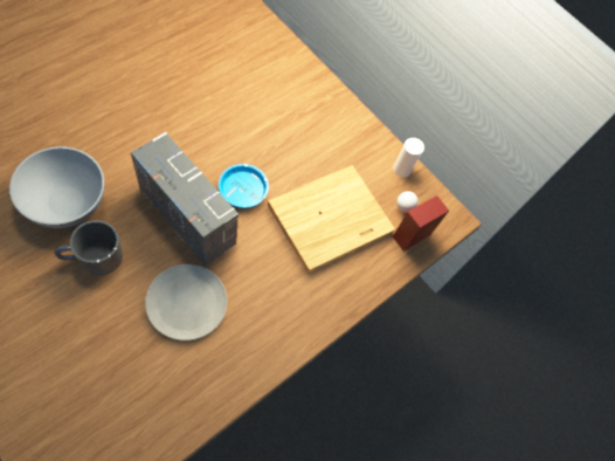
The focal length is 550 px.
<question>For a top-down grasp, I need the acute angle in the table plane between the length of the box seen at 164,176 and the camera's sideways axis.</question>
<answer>Roughly 49°.</answer>
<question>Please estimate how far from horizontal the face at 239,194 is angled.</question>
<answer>Roughly 0°.</answer>
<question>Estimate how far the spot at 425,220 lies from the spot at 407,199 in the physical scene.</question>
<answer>Roughly 4 inches.</answer>
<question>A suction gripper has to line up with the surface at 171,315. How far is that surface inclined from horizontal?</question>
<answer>Roughly 0°.</answer>
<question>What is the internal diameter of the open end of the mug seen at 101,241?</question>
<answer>Roughly 3 inches.</answer>
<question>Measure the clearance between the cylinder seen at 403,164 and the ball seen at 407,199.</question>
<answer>Roughly 2 inches.</answer>
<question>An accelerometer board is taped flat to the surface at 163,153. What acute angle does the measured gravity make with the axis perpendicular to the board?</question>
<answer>Roughly 0°.</answer>
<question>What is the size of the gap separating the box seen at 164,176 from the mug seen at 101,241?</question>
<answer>Roughly 4 inches.</answer>
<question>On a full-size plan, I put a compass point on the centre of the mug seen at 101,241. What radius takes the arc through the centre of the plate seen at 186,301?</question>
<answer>Roughly 7 inches.</answer>
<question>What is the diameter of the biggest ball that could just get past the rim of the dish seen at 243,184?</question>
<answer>Roughly 4 inches.</answer>
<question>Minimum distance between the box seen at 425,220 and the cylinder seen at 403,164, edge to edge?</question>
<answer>Roughly 4 inches.</answer>
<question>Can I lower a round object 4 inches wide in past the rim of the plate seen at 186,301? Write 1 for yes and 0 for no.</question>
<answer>1</answer>
